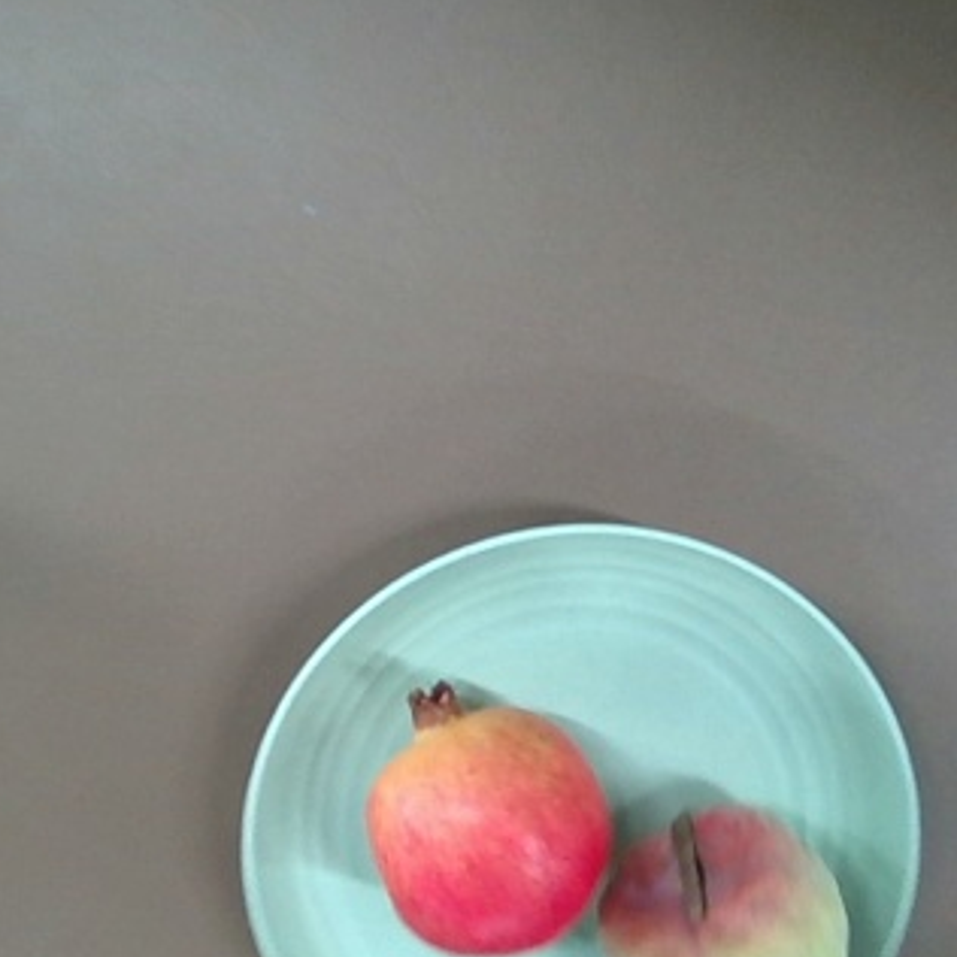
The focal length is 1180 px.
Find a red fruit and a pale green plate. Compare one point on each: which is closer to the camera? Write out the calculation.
Red fruit: pixel (486, 828), depth: about 34.0 cm
Pale green plate: pixel (576, 604), depth: about 38.8 cm
Compare the depths: 34.0 < 38.8
Answer: red fruit
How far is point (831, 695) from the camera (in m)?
0.39
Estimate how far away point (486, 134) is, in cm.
36.8
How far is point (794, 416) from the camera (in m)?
0.39
